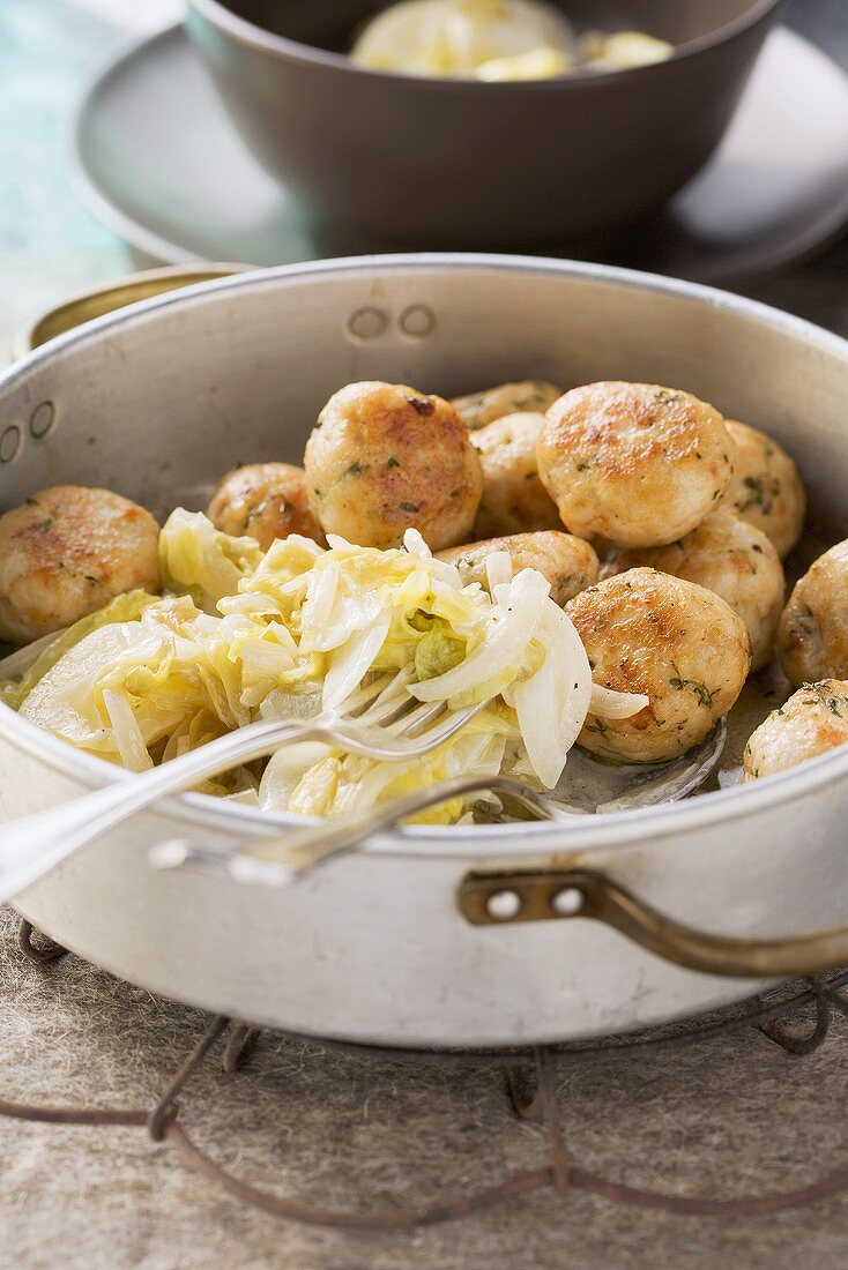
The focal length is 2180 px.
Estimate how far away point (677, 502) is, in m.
0.579
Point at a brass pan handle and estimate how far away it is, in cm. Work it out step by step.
Position in the image: (116, 300)
Edge pixels: (12, 345), (248, 264)
Apparent size = sqrt((248 - 12)^2 + (345 - 264)^2) = 250 px
Actual size: about 8.4 cm
Distance = focal length * actual size / apparent size = 2180 * 8.4 / 250 = 73.2 cm
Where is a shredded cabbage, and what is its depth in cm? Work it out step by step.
Position in the image: (313, 663)
Edge pixels: (17, 669), (623, 703)
Apparent size = sqrt((623 - 17)^2 + (703 - 669)^2) = 607 px
Actual size: about 15.2 cm
Distance = focal length * actual size / apparent size = 2180 * 15.2 / 607 = 54.6 cm
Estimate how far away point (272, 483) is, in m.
0.638
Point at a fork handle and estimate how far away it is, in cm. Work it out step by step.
Position in the image: (333, 835)
Edge pixels: (154, 865), (528, 789)
Apparent size = sqrt((528 - 154)^2 + (865 - 789)^2) = 382 px
Actual size: about 7.8 cm
Distance = focal length * actual size / apparent size = 2180 * 7.8 / 382 = 44.5 cm
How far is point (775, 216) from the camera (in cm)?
85.5
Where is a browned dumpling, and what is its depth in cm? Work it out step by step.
Position in the image: (634, 461)
Edge pixels: (538, 454), (731, 469)
Apparent size = sqrt((731 - 538)^2 + (469 - 454)^2) = 194 px
Actual size: about 5.2 cm
Distance = focal length * actual size / apparent size = 2180 * 5.2 / 194 = 58.4 cm
